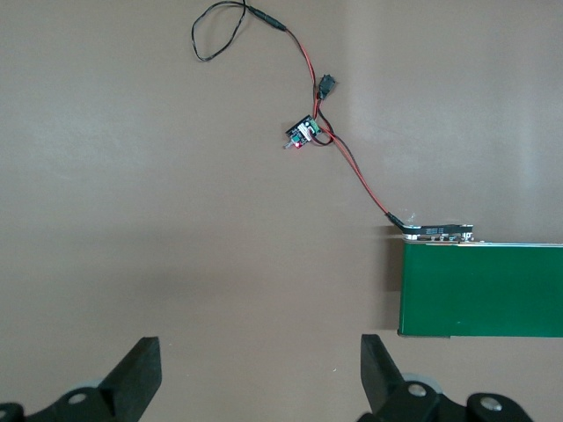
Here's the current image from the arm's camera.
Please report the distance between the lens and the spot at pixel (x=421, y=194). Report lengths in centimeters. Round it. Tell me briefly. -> 59 centimetres or so.
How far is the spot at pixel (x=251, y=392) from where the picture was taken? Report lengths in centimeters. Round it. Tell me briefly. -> Somewhere near 63 centimetres.
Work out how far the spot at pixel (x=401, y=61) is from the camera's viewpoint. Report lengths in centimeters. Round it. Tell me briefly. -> About 56 centimetres from the camera.
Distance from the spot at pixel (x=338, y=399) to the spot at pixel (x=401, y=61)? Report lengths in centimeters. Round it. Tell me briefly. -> Looks like 61 centimetres.
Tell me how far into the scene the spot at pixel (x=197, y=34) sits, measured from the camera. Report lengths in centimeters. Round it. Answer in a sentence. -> That's 56 centimetres.
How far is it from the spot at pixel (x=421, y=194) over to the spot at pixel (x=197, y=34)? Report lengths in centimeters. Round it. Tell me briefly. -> approx 46 centimetres
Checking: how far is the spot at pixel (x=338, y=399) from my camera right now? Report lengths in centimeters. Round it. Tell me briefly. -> About 63 centimetres.
